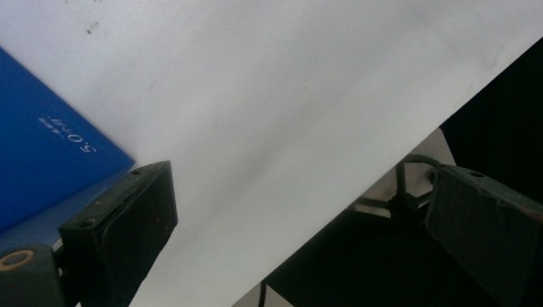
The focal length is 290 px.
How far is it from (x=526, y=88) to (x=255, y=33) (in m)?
0.339

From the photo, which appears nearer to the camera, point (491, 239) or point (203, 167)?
point (491, 239)

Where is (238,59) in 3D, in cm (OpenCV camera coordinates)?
(-2.4, -6.7, 20.5)

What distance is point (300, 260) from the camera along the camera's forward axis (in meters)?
0.400

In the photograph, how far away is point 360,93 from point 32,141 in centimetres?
21.2

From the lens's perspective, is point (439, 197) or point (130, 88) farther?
point (130, 88)

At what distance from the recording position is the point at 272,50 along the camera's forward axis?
20.5 cm

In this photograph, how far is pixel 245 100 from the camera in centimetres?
21.2

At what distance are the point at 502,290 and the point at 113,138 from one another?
231 millimetres

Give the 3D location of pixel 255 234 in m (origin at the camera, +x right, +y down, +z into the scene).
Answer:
(-0.013, 0.067, 0.237)

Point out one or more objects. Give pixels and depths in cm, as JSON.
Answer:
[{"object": "white sheet", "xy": [276, 96], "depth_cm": 21.2}]

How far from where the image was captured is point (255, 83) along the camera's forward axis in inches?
8.24

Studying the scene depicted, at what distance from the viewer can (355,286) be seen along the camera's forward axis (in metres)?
0.370

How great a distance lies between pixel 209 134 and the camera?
0.216 metres

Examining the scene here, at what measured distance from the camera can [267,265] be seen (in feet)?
0.797

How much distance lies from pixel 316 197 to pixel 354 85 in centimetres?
9.2

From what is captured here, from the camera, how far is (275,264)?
242 mm
